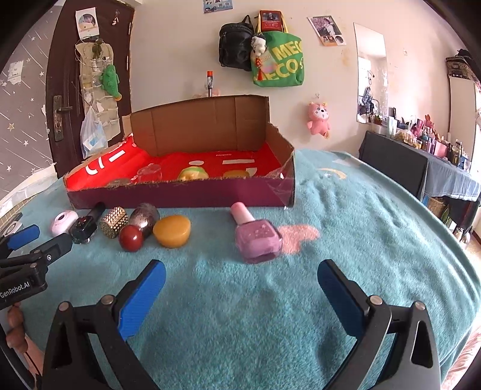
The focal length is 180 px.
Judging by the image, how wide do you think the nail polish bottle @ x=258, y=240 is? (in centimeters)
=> I'd estimate 3.5 centimeters.
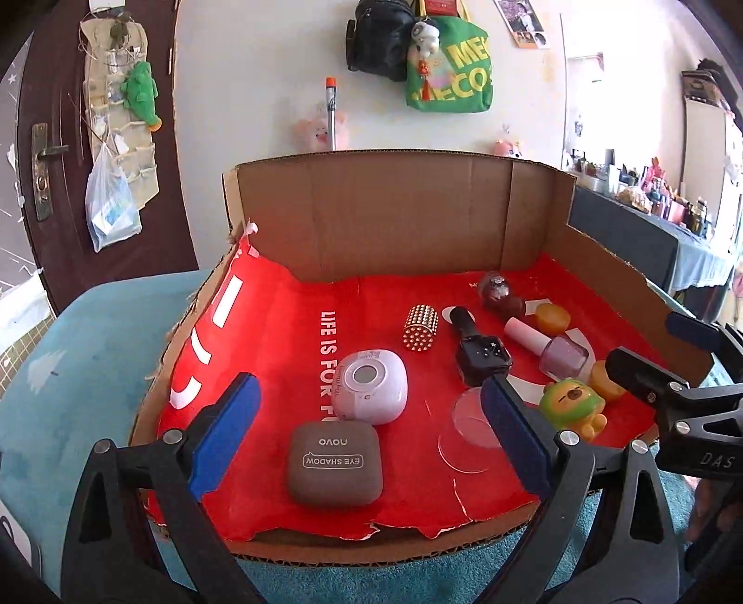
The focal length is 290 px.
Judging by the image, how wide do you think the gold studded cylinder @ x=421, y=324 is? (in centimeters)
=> I'd estimate 2.4 centimeters.
